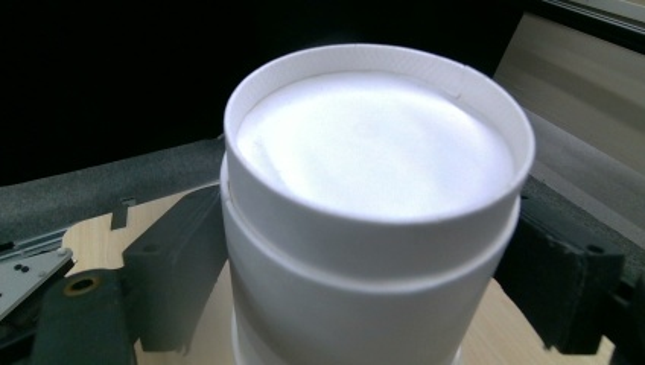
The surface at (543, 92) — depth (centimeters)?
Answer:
135.6 cm.
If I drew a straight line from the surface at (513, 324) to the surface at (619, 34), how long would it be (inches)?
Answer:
32.6 in.
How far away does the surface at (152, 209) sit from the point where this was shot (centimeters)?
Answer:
49.6 cm.
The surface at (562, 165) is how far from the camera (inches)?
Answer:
61.4 in.
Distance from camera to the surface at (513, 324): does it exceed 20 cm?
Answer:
Yes.
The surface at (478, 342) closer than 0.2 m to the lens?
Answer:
No.
